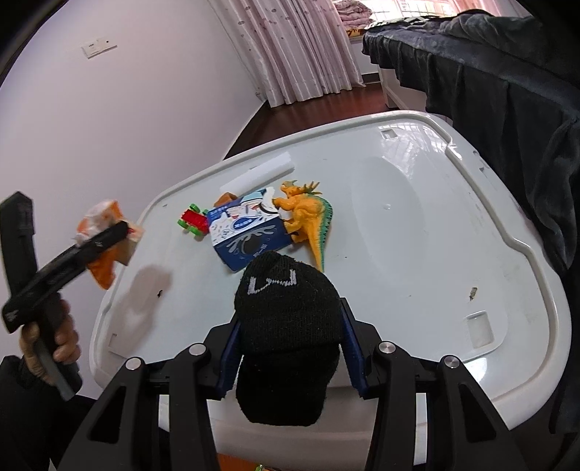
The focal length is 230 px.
Pixel x=460, y=281 and pixel x=163, y=403: which is further from the camera?
pixel x=163, y=403
I'm trying to figure out if pixel x=142, y=337 or pixel x=284, y=138 is closer to the camera. Which?
pixel x=142, y=337
Between pixel x=362, y=352 and pixel x=171, y=211, which is at greater depth?
pixel x=171, y=211
